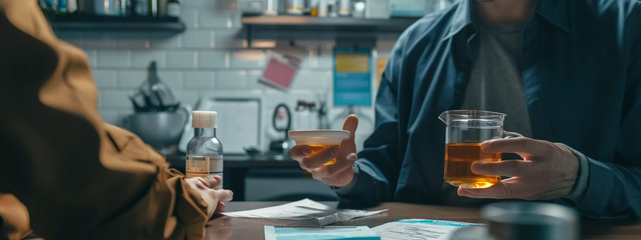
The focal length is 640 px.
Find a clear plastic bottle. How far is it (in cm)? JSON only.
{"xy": [204, 148], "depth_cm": 98.9}
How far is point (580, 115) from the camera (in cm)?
106.1
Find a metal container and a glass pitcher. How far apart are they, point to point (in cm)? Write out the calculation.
Metal container: at (159, 129), depth ~ 197.8 cm
Glass pitcher: at (470, 145), depth ~ 83.6 cm
Offset across the image ~ 69.4 cm
Depth offset = 197.8 - 83.6 = 114.2 cm
Distance = sqrt(offset across the image**2 + depth offset**2) = sqrt(69.4**2 + 114.2**2) = 133.6 cm
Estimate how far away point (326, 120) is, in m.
2.156
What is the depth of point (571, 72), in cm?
107.0
